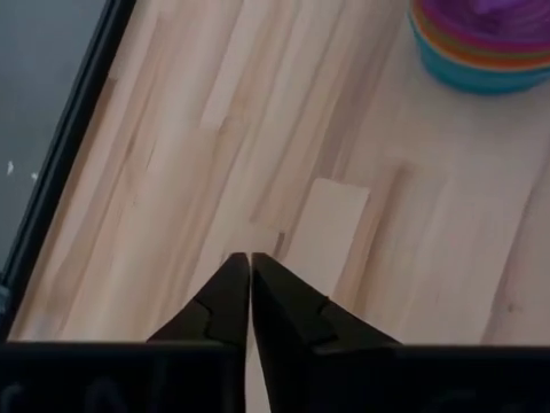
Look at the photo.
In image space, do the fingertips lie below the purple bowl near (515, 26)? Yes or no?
yes
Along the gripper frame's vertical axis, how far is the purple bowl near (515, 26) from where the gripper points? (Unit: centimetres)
up: 8.0cm
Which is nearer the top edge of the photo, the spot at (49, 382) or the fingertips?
the fingertips
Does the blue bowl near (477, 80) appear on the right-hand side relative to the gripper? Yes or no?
yes
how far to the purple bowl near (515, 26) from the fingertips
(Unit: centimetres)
20.2cm
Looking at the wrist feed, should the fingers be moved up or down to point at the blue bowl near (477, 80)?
up
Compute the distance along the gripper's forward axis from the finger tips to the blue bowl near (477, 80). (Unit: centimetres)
15.5cm
